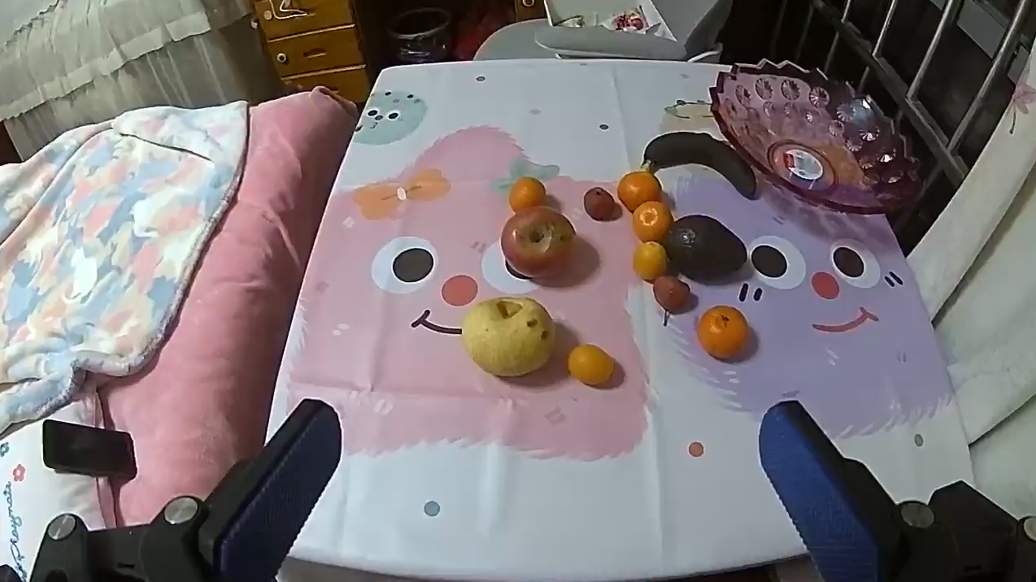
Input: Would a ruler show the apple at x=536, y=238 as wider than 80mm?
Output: nope
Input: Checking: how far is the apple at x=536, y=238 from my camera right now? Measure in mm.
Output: ~445mm
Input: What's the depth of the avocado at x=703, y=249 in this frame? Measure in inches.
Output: ~17.3in
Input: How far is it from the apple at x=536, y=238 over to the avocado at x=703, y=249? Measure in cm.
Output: ~15.1cm
